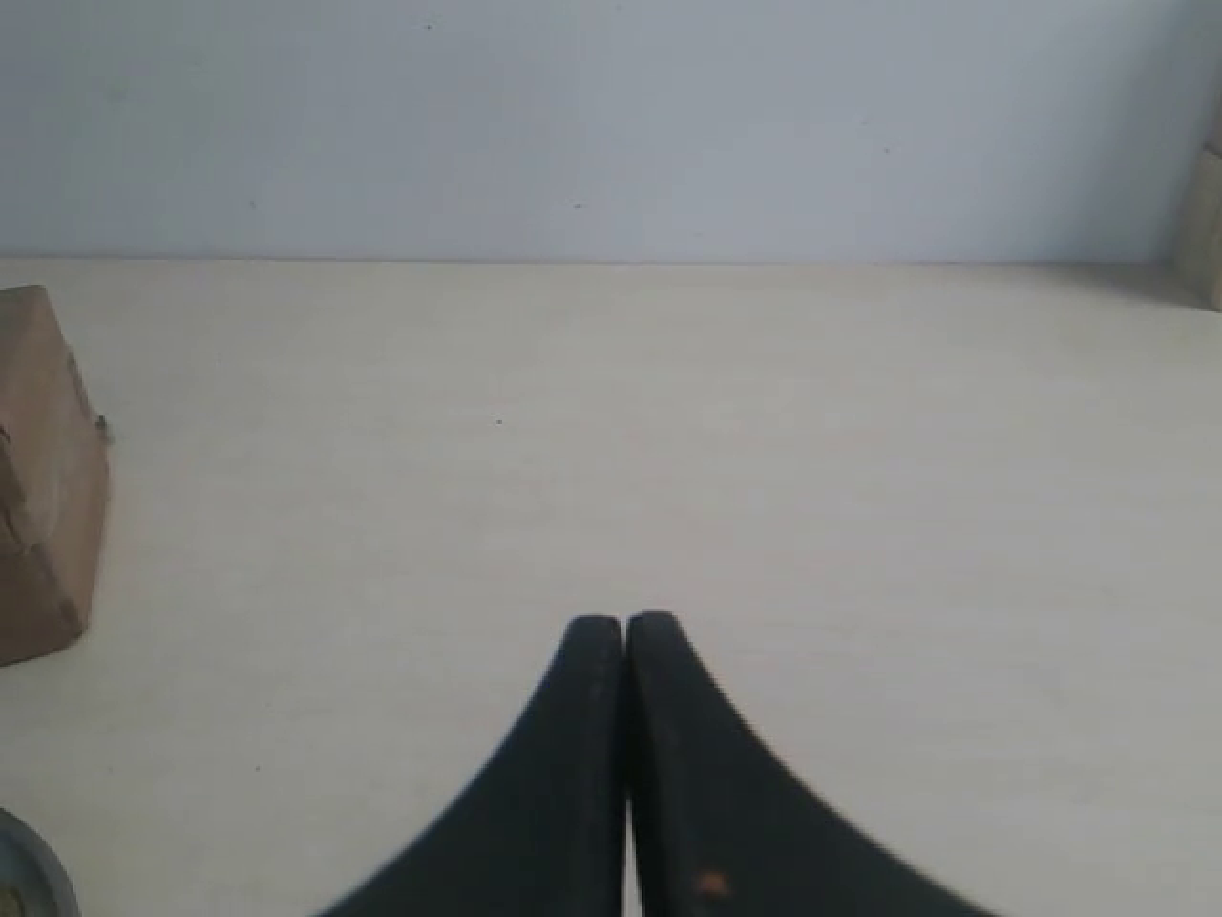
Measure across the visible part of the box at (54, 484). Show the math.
Actual span: about 15.2 cm
Edges: (54, 316), (54, 650)
Span in pixels = 650 - 316 = 334 px
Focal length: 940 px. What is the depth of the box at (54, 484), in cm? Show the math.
Depth = focal length * actual span / span in pixels = 940 * 15.2 / 334 = 42.8 cm
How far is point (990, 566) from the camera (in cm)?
40.0
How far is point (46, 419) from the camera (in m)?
0.39
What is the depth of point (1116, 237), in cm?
63.4
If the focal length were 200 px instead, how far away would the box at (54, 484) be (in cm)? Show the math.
Depth = focal length * actual span / span in pixels = 200 * 15.2 / 334 = 9.1 cm
